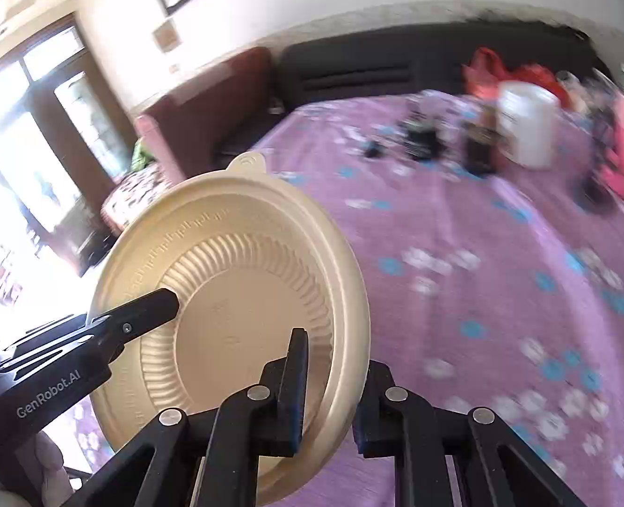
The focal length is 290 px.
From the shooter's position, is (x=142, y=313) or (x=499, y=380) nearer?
(x=142, y=313)

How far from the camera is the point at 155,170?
2.093 metres

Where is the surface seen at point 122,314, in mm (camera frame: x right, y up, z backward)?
(-97, -30, -122)

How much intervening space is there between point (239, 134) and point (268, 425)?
157.1 centimetres

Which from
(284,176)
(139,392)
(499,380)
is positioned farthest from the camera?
(284,176)

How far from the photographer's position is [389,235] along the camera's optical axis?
1.039 feet

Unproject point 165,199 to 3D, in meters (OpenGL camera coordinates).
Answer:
(-0.081, 0.030, -0.143)

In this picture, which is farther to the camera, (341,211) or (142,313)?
(341,211)

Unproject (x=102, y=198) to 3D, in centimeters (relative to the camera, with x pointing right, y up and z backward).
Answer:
(-228.3, 62.1, -248.5)

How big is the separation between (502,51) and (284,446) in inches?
59.00

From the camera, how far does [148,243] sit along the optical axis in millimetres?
147

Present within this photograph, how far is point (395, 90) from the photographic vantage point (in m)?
1.209

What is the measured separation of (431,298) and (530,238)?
139 mm

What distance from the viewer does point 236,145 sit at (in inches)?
53.93

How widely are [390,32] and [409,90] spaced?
1.119 feet

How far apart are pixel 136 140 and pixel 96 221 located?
41.09 inches

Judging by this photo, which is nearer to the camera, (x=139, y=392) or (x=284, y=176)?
(x=139, y=392)

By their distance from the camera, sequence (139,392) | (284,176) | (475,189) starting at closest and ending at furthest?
(139,392), (475,189), (284,176)

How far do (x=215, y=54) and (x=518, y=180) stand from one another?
2.287 metres

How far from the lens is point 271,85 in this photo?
1.609m

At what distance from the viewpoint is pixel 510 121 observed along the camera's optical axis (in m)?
0.290

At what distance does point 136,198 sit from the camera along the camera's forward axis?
1.844 m

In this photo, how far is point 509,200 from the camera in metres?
0.287
